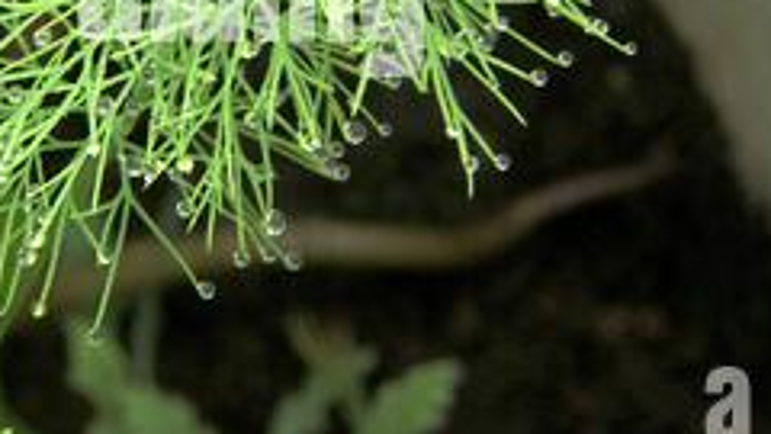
Input: How do the twig on soil at (383, 239) and the spot at (281, 24) compare, which is closer to the camera? Answer in a sentence.
Output: It looks like the spot at (281, 24) is nearer.
Input: How far away does the green plant sprout at (200, 65) sit from the point where this was shot? Tell me briefly.
Output: About 32.9 centimetres.
Input: Compute the depth of the spot at (473, 229) in camera coordinates. Answer in a sentence.
Output: It's roughly 45.9 centimetres from the lens.
Input: what depth is the spot at (525, 245) at
Answer in a sentence.
Output: It's about 46.1 centimetres away.
Input: In the actual world, the green plant sprout at (200, 65) is how far from the twig on soil at (383, 239)? Tell me briefly.
Output: Around 13.1 centimetres, point to point.
